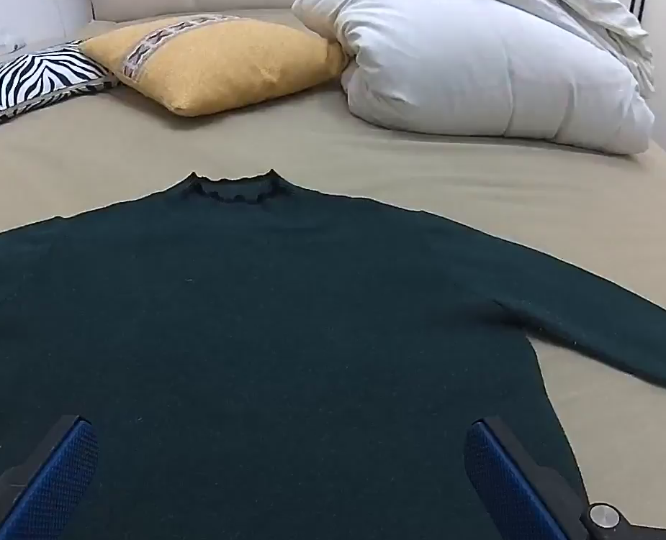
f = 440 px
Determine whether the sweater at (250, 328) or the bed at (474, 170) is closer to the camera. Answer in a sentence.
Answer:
Of the sweater at (250, 328) and the bed at (474, 170), the shallower in depth is the sweater.
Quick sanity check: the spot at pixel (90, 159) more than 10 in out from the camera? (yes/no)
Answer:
yes
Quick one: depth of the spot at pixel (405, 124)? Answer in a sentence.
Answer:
Relative to the camera, the spot at pixel (405, 124) sits at a depth of 609 mm.
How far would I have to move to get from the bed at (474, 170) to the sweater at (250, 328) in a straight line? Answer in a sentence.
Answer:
A string stretched from the bed at (474, 170) to the sweater at (250, 328) would measure 397 mm.
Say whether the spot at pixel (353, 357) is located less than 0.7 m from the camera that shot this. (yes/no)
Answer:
yes
